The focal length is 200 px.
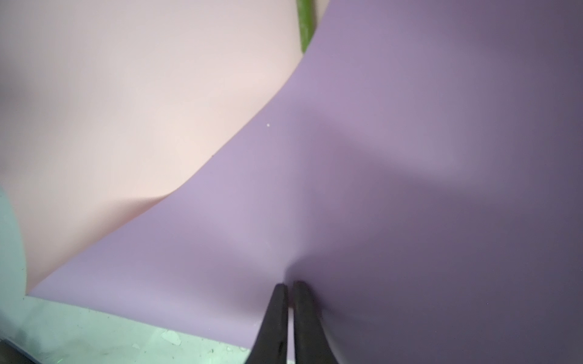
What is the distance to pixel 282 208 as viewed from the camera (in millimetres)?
87

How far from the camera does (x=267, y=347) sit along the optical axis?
6.0 centimetres

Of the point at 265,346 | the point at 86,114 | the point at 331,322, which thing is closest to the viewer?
the point at 265,346

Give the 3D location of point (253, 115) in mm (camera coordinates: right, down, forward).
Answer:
(-14, -23, 81)

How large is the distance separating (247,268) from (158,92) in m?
0.088

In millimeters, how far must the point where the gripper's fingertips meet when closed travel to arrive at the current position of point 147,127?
99

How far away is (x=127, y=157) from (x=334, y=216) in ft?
0.359

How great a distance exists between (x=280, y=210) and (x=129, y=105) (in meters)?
0.089

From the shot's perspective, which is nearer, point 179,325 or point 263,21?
point 263,21

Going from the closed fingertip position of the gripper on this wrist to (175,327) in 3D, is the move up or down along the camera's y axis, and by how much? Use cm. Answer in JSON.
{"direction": "down", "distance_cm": 4.1}

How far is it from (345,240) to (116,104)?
0.126m

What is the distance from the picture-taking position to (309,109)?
73 millimetres

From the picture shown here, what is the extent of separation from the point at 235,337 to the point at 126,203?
3.69 inches

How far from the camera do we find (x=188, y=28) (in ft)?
0.270

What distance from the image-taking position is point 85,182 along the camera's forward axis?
0.410ft

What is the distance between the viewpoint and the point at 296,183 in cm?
8.2

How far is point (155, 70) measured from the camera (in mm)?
91

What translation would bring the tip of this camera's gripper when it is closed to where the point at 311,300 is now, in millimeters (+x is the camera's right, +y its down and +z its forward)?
(10, -5, -15)

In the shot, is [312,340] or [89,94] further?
[89,94]

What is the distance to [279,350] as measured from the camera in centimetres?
6.1

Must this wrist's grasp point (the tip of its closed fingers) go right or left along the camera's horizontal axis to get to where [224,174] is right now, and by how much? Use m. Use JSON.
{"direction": "left", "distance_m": 0.027}

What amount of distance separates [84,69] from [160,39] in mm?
55

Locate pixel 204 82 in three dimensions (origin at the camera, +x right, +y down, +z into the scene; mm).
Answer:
(-34, -37, 85)

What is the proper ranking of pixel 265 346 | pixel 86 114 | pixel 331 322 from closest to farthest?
pixel 265 346 → pixel 331 322 → pixel 86 114

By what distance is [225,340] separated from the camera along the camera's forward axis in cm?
11.9

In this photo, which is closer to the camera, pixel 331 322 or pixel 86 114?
pixel 331 322

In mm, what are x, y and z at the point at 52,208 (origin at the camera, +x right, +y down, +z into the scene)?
(-168, 21, 146)
